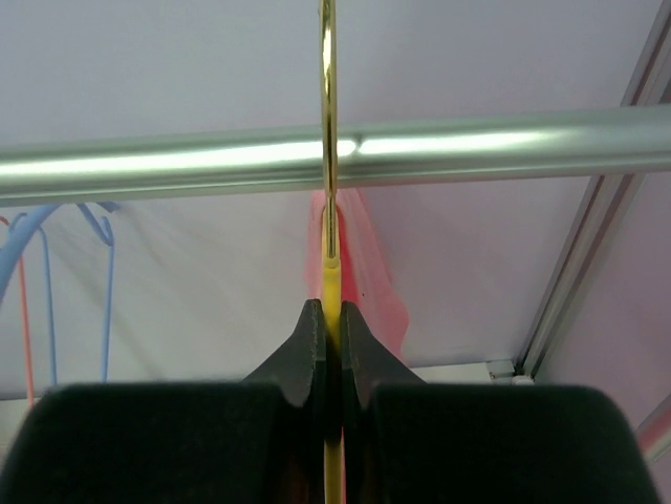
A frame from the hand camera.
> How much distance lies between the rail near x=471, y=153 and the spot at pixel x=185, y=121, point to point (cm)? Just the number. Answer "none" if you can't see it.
29.3
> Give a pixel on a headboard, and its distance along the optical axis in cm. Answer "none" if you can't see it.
none
